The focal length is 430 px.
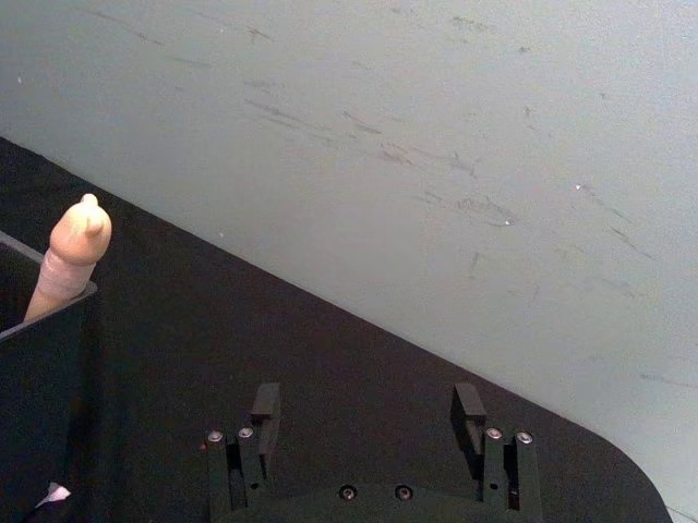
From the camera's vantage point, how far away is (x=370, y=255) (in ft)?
1.44

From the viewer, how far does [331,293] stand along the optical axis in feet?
1.54

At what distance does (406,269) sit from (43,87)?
0.46 m

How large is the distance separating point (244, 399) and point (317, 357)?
83 millimetres

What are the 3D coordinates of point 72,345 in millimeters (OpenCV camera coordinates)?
(-109, 34, 170)

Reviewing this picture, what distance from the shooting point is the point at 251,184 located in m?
0.45

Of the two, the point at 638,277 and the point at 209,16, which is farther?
the point at 209,16

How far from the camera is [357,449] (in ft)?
1.02

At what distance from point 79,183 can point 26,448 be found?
1.252 feet

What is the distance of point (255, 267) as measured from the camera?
461 mm

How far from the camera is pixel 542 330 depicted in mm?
414

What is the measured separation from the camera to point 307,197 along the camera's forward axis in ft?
1.43

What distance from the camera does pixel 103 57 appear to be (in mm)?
447

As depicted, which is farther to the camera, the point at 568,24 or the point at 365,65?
the point at 365,65

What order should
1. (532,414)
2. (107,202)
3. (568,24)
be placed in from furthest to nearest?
(107,202), (532,414), (568,24)

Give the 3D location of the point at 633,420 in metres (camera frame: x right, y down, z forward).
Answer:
(0.284, 0.157, 0.421)

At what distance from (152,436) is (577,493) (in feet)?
1.08

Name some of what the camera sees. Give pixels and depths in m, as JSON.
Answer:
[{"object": "wall", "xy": [435, 130], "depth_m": 0.377}]
